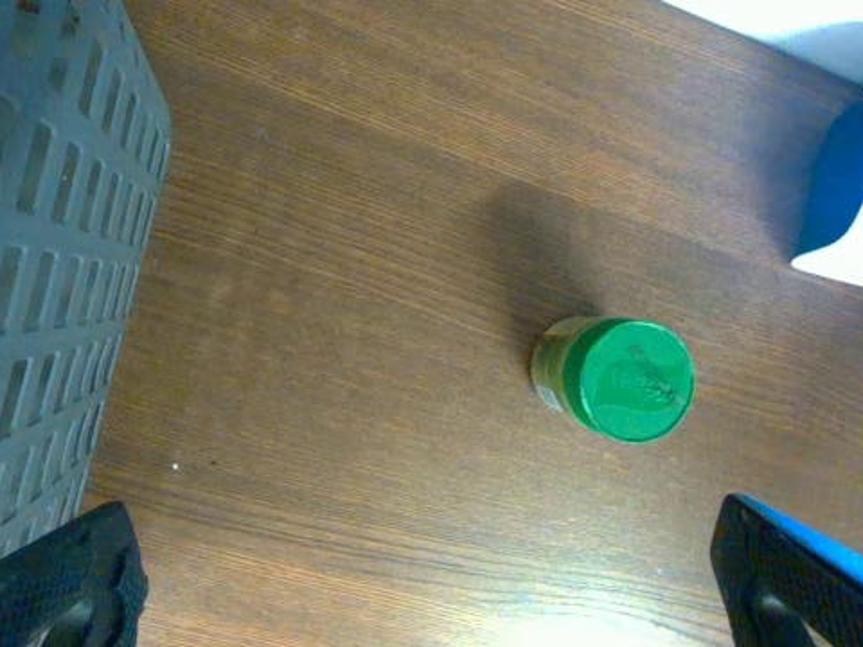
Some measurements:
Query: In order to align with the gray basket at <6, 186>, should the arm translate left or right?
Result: left
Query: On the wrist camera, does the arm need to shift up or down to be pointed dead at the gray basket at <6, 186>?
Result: up
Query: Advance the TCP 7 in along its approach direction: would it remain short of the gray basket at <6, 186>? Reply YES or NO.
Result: NO
